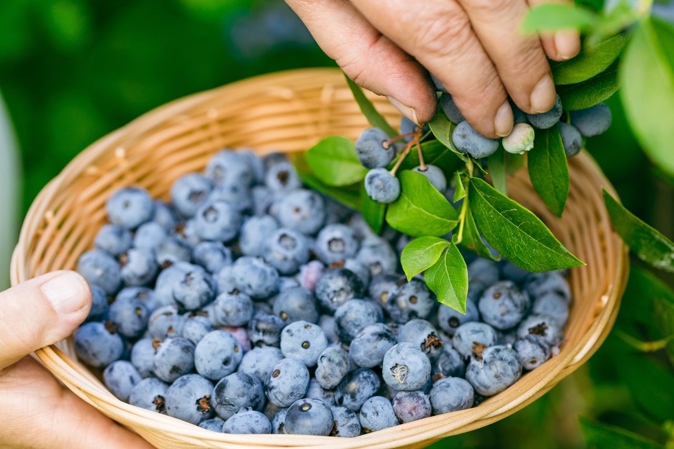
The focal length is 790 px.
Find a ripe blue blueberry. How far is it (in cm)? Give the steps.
Location: (189, 398)
Edge pixels: (185, 420), (195, 374)
Apparent span = sqrt((195 - 185)**2 + (420 - 374)**2) = 47 px
Physical span ~ 1.6 cm
Depth = focal length * physical span / apparent span = 790 * 1.6 / 47 = 26.9 cm
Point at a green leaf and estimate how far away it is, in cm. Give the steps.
Location: (517, 230)
Edge pixels: (468, 190), (561, 268)
Apparent span = sqrt((561 - 468)**2 + (268 - 190)**2) = 121 px
Physical span ~ 3.6 cm
Depth = focal length * physical span / apparent span = 790 * 3.6 / 121 = 23.5 cm
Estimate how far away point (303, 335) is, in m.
0.271
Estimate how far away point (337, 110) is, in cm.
36.8
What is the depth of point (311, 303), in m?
0.290
